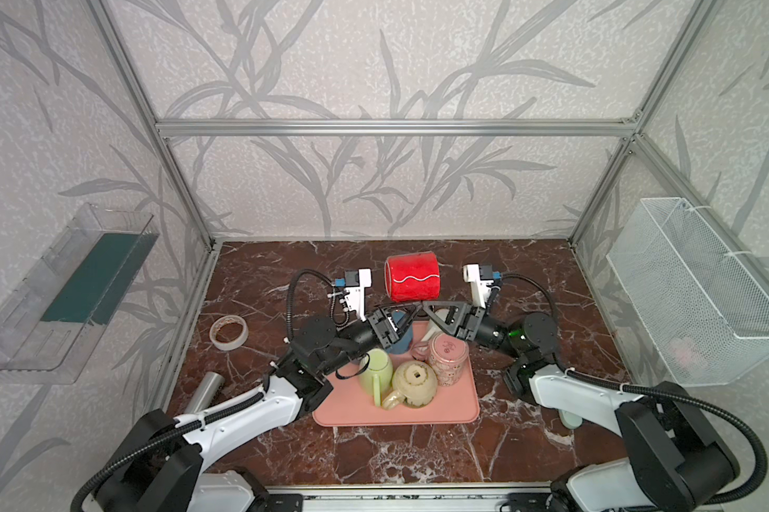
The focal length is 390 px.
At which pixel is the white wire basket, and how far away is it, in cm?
(702, 311), 65.1 cm
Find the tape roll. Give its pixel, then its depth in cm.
(236, 343), 98.4 cm
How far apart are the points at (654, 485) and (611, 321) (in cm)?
74.2
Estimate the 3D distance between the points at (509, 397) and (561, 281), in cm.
41.9
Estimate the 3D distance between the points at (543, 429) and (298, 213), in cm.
88.8
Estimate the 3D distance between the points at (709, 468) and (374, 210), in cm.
95.1
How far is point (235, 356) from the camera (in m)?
0.984
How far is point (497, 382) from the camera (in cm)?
93.3
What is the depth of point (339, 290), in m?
0.682
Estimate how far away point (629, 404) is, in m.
0.473
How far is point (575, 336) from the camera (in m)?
1.019
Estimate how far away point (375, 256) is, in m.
1.209
